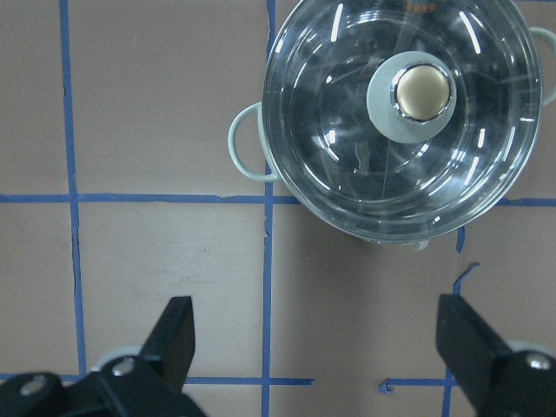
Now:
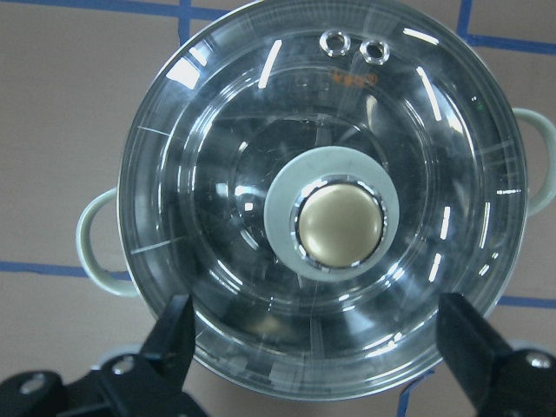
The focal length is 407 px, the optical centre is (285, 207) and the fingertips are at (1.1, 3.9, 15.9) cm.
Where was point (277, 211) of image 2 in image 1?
[376, 97]
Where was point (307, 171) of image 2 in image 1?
[394, 68]
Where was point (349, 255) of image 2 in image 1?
[431, 112]
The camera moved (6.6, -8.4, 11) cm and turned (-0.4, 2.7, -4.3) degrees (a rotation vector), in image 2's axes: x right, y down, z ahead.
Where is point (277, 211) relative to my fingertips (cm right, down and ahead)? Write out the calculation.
In image 1: (376, 97)
Lens distortion: small
Without the rotation = (376, 97) rotated by (0.4, -2.7, 4.3) degrees = (364, 101)
Disparity in y = 101 - 211 = -110 px
Pixels from centre = 101 - 207 = -106 px
Depth = (focal length · move down - pixels from centre · move ahead) / disparity = (407 · (-8.4) - (-106) · 11) / (-110) = (-3418.8 - (-1166)) / (-110) = -2252.8 / (-110) = 20.5 cm
Right of the camera = (x - centre x) · depth / focal length = (277 - 285) · 20.5 / 407 = -0.4 cm
Down from the camera = (y - centre y) · depth / focal length = (211 - 207) · 20.5 / 407 = 0.2 cm
Offset = (right, down, depth) - fingertips = (-0.4, 0.2, 20.5) - (1.1, 3.9, 15.9) = (-1.5, -3.7, 4.6) cm
Between the fingers? no
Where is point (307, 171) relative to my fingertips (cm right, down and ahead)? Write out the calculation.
In image 1: (394, 68)
Lens distortion: small
Without the rotation = (394, 68) rotated by (0.4, -2.7, 4.3) degrees = (384, 74)
Disparity in y = 74 - 171 = -97 px
Pixels from centre = 74 - 207 = -133 px
Depth = (focal length · move down - pixels from centre · move ahead) / disparity = (407 · (-8.4) - (-133) · 11) / (-97) = (-3418.8 - (-1463)) / (-97) = -1955.8 / (-97) = 20.2 cm
Right of the camera = (x - centre x) · depth / focal length = (307 - 285) · 20.2 / 407 = 1.1 cm
Down from the camera = (y - centre y) · depth / focal length = (171 - 207) · 20.2 / 407 = -1.8 cm
Offset = (right, down, depth) - fingertips = (1.1, -1.8, 20.2) - (1.1, 3.9, 15.9) = (0.0, -5.7, 4.3) cm
Between the fingers? no
